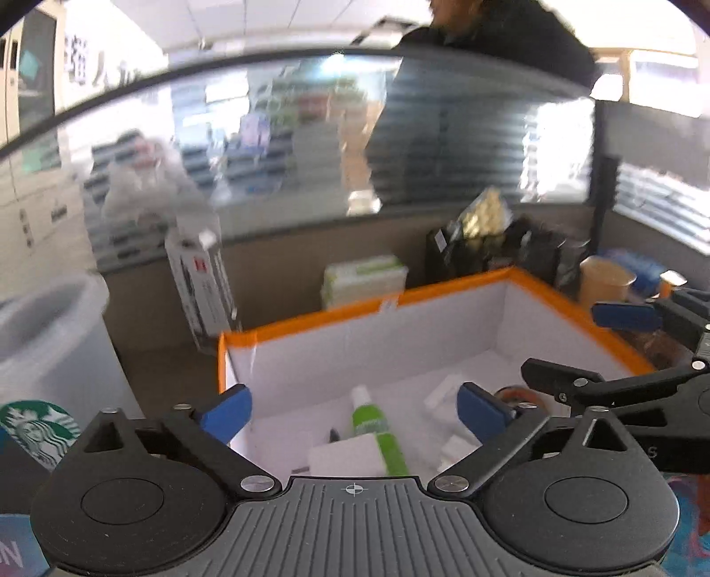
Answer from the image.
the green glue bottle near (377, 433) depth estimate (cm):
26
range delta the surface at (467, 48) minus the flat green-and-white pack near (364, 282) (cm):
13
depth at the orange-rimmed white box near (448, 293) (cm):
30
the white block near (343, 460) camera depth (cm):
22
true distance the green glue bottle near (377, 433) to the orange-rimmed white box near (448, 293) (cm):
14
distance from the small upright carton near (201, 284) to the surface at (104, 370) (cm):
16
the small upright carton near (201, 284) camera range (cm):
33
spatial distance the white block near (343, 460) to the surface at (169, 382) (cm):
25
